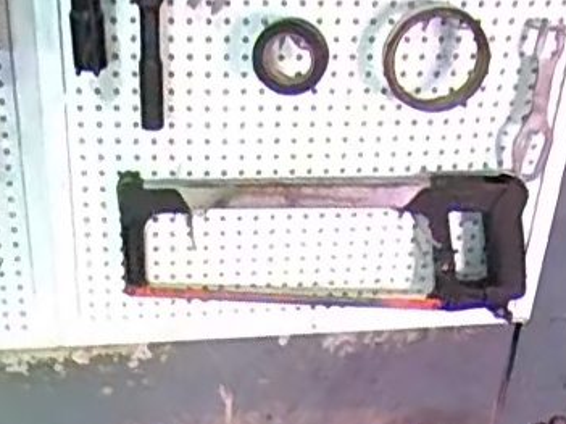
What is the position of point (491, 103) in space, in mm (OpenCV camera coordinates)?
(199, -103, 871)

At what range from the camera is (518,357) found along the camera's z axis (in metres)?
1.09

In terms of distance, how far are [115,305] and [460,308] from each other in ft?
1.16

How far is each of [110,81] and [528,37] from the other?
1.238ft

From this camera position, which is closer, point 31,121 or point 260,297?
point 31,121

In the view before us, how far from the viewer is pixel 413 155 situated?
2.872 ft

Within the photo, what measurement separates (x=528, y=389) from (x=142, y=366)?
0.47 meters

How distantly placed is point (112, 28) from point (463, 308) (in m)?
0.46

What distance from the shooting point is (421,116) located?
2.734 ft

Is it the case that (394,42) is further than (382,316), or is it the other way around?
(382,316)

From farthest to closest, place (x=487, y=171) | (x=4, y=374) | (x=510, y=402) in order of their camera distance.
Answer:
(x=510, y=402) > (x=4, y=374) > (x=487, y=171)

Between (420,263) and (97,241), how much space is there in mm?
325

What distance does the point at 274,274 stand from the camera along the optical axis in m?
0.94

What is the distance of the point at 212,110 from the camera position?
817 mm

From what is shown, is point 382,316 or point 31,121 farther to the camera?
point 382,316

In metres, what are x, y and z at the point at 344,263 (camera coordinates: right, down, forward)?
(0.063, 0.053, 0.940)

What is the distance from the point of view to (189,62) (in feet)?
2.59

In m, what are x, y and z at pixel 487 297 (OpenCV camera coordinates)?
(0.211, 0.088, 0.940)

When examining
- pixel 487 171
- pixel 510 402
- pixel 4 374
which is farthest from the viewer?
pixel 510 402

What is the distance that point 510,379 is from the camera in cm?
110.7

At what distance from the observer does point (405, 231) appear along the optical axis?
907mm

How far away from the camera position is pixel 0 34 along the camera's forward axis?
746 mm

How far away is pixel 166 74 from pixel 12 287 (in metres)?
0.27
